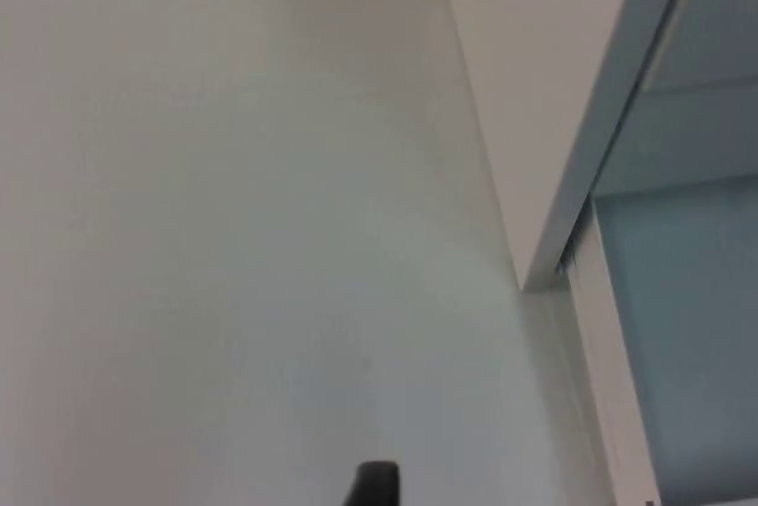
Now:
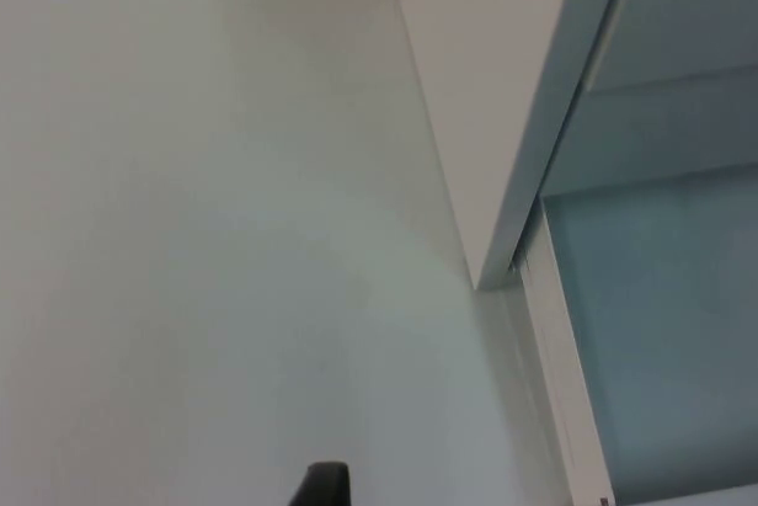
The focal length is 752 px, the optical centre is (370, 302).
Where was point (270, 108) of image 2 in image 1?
[320, 108]
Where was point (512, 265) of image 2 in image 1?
[559, 267]
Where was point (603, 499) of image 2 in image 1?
[649, 502]
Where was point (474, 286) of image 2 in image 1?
[520, 286]
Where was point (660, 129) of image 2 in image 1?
[716, 130]
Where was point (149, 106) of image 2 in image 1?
[203, 105]
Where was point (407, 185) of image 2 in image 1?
[455, 185]
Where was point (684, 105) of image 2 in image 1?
[742, 106]
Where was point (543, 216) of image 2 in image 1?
[593, 216]
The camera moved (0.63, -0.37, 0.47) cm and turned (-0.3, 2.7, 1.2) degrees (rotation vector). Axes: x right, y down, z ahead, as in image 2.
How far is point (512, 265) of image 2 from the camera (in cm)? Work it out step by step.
Same point in image 1: (559, 267)
Lens distortion: small
Corrected for the turn = (559, 267) rotated by (0.3, -2.7, -1.2) degrees = (521, 260)
Disparity in x = 521 - 512 = 9 px, too small to triangulate
Depth ≈ 41.8 cm
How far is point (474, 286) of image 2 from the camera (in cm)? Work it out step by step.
Same point in image 1: (520, 286)
Lens distortion: small
Corrected for the turn = (520, 286) rotated by (0.3, -2.7, -1.2) degrees = (483, 279)
Disparity in x = 483 - 474 = 9 px, too small to triangulate
Depth ≈ 44.1 cm
